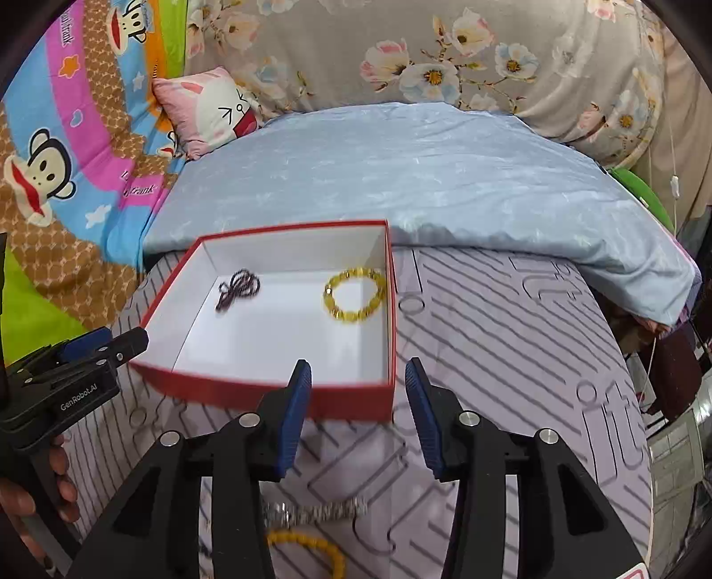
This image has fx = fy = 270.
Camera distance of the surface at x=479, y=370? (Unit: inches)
Approximately 8.5 in.
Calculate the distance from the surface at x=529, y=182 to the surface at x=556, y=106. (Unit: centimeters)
Approximately 64.7 cm.
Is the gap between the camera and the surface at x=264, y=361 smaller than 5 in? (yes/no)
No.
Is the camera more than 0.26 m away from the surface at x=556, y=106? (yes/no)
Yes.
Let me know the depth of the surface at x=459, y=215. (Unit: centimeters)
Approximately 32.9 cm.
